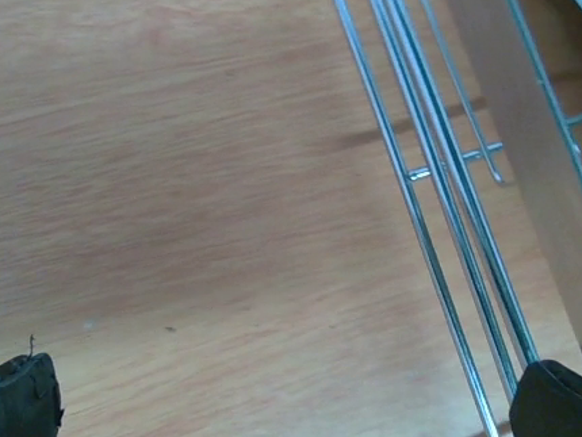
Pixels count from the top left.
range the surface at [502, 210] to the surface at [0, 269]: 6.8 inches
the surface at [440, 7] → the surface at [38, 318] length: 7.0 inches
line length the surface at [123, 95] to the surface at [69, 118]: 0.8 inches
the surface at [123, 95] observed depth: 6.9 inches
